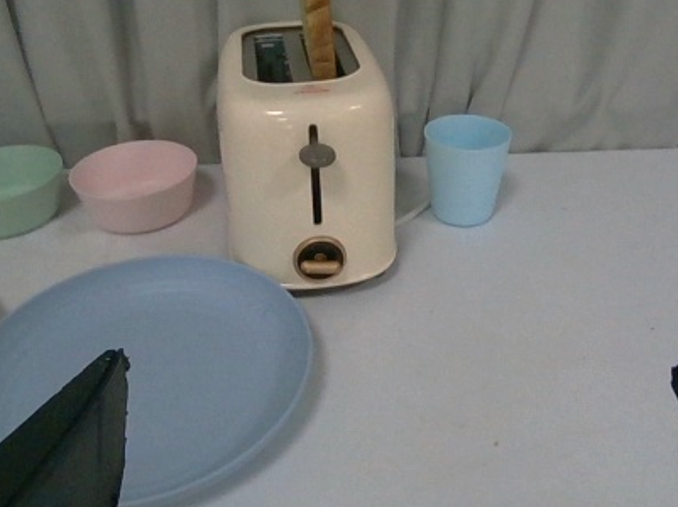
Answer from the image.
* **fingertip-to-blue plate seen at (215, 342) distance:** 405 mm
* **fingertip-to-cream toaster distance:** 370 mm
